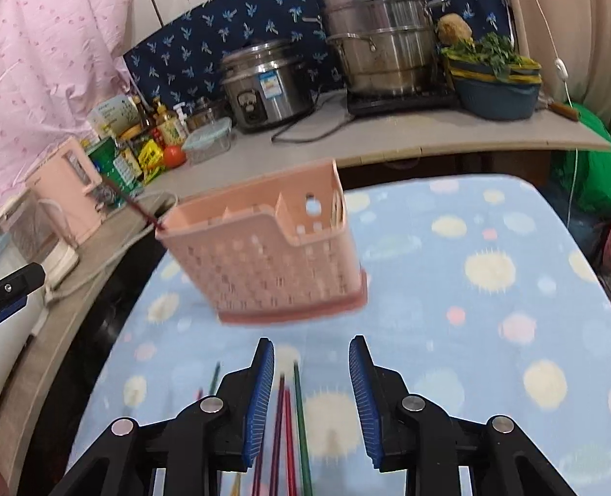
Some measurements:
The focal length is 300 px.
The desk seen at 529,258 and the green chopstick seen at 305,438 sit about 314 millimeters from each other.
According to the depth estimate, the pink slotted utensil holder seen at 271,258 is 276 millimeters from the camera.
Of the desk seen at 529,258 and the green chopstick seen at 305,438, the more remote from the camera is the desk.
